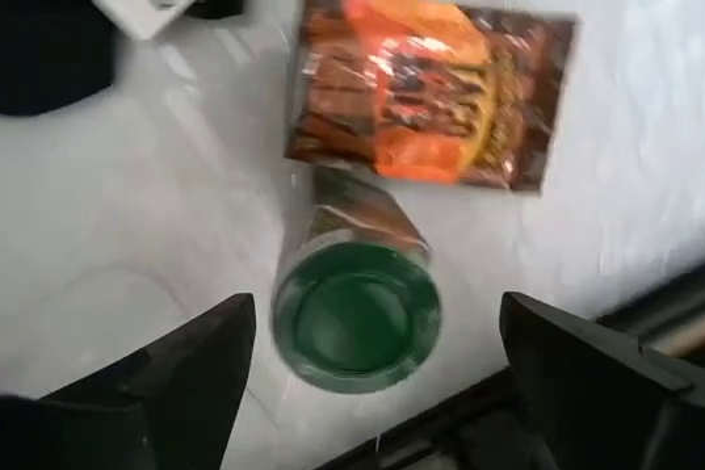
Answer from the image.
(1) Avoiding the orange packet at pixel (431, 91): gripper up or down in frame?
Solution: down
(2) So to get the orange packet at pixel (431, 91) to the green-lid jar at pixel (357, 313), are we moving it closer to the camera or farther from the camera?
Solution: closer
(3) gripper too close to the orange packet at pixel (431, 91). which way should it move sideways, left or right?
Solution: left
